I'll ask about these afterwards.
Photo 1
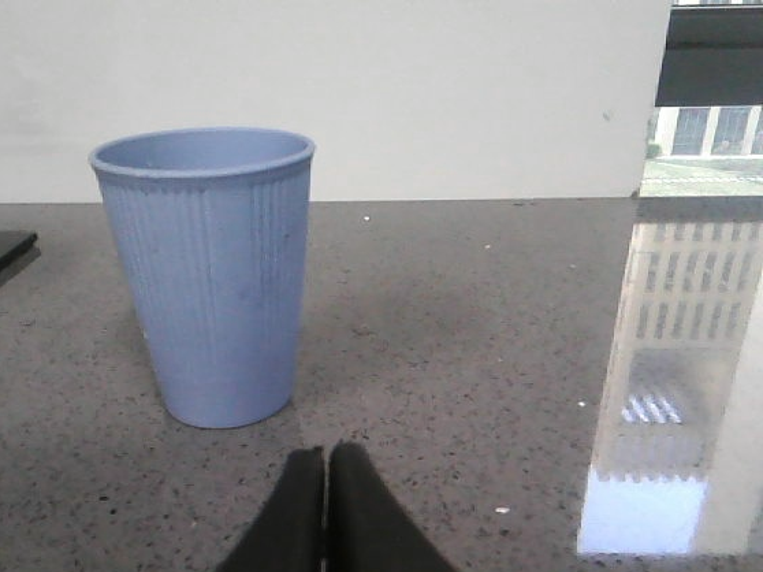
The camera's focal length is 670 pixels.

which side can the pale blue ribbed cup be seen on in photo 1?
Left.
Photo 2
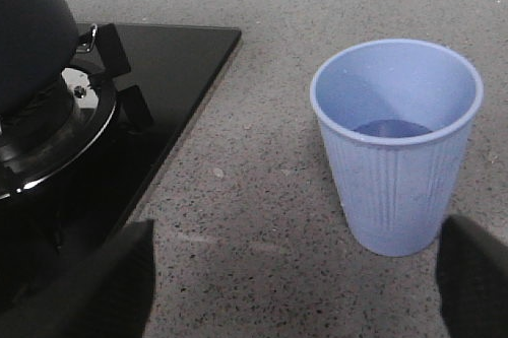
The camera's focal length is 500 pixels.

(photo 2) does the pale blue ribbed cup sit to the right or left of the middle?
Right.
